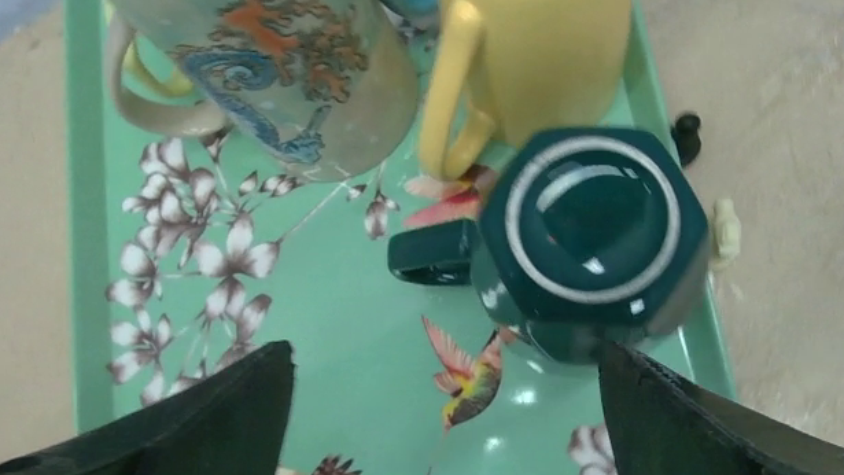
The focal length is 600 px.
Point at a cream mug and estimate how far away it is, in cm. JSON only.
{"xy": [262, 17], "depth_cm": 19.5}
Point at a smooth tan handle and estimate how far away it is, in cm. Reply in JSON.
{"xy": [445, 161], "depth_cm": 25.5}
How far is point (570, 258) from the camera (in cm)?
16.4
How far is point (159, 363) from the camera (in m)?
0.307
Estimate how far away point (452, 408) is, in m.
0.274
